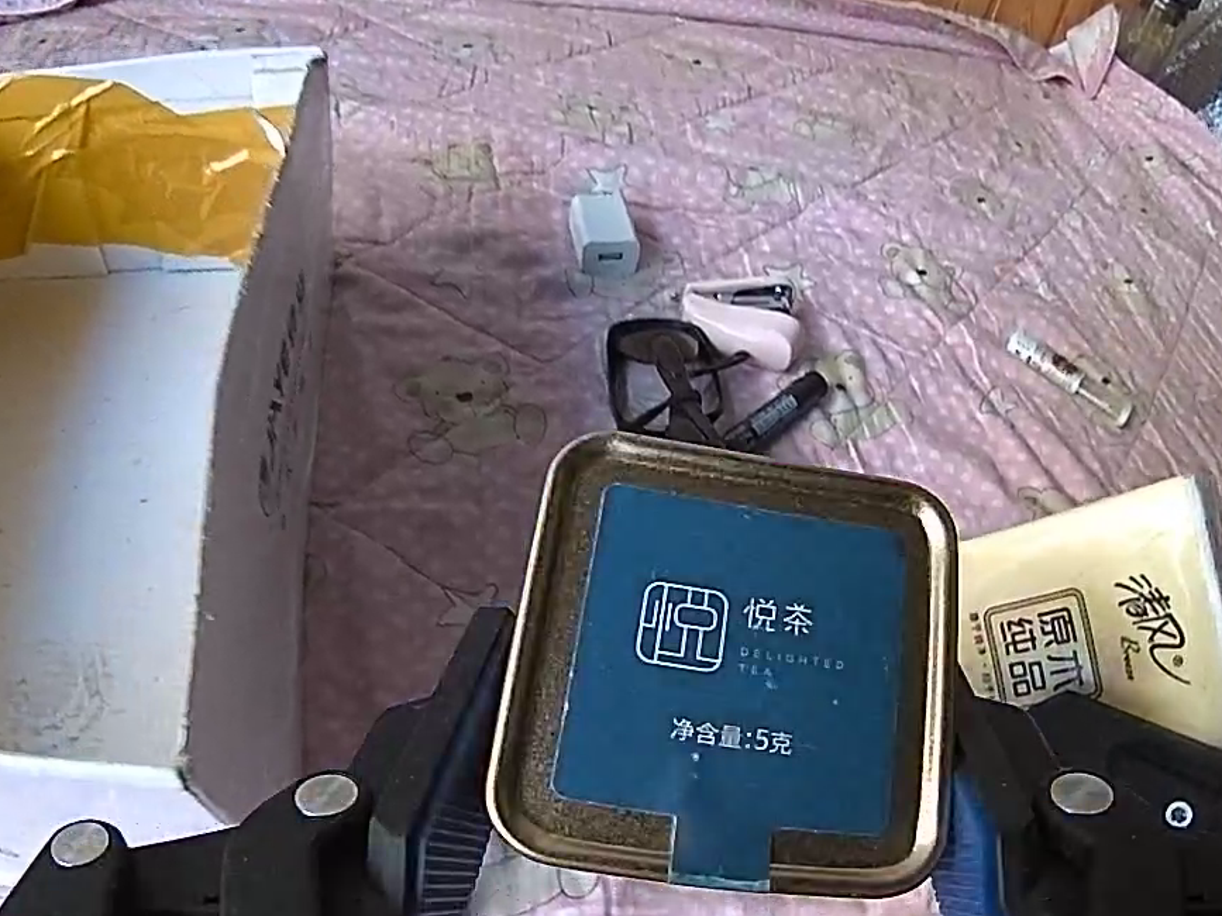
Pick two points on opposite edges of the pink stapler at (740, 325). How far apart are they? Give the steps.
Actual span ≈ 4.6 cm
Opposite edges: (702, 329), (797, 321)
Span in pixels = √((797 - 702)² + (329 - 321)²) = 95 px
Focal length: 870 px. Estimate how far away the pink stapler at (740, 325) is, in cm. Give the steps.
Depth = focal length × actual span / span in pixels = 870 × 4.6 / 95 = 42.1 cm
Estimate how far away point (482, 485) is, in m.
0.339
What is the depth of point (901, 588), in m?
0.092
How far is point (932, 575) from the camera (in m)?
0.093
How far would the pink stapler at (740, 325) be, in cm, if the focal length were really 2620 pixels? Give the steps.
Depth = focal length × actual span / span in pixels = 2620 × 4.6 / 95 = 126.9 cm
